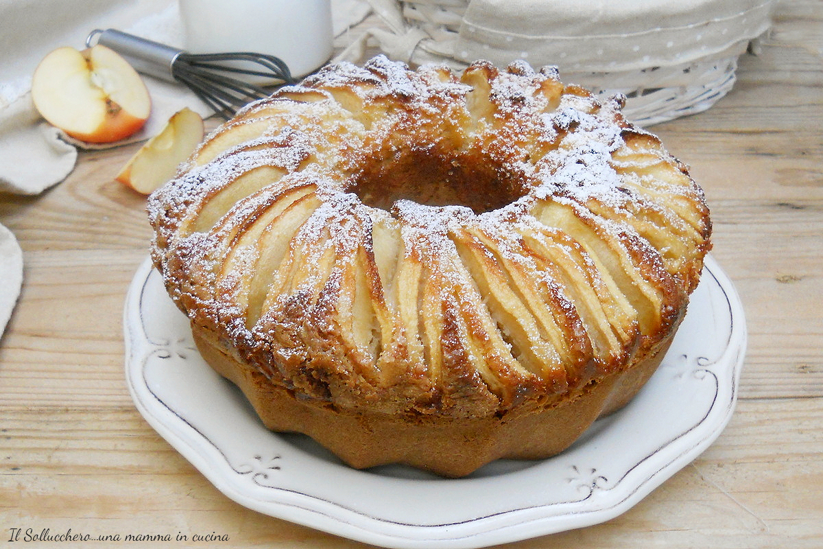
far object the whisk handle vs the hole in center of cake	The whisk handle.
object length the hole in center of cake	0.08 m.
the whisk handle width, estimated	0.02 m.
the hole in center of cake at pixel (x=439, y=181) / the whisk handle at pixel (x=138, y=52) distance	0.28 m.
